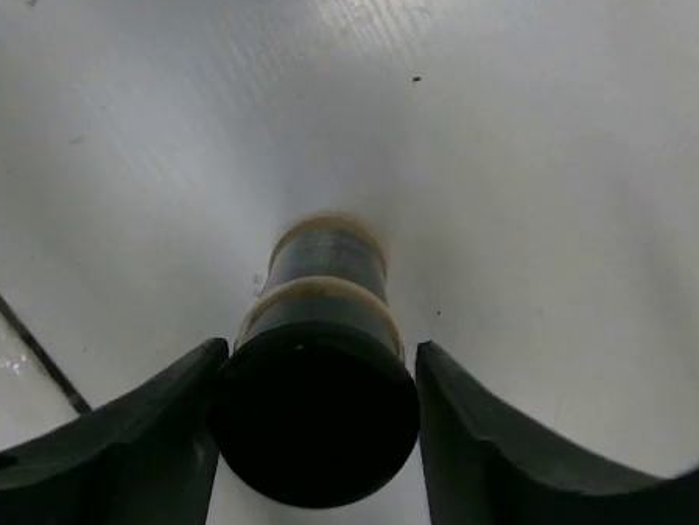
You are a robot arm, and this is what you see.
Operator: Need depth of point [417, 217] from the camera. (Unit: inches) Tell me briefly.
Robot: The camera is separated from point [417, 217] by 8.3 inches.
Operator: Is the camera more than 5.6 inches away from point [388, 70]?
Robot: yes
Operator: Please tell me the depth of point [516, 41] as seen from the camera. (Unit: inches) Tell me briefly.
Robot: The depth of point [516, 41] is 7.7 inches.
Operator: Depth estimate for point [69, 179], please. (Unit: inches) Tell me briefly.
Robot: Point [69, 179] sits 8.2 inches from the camera.
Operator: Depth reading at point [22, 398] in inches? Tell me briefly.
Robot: From the viewpoint of this photo, point [22, 398] is 8.7 inches away.
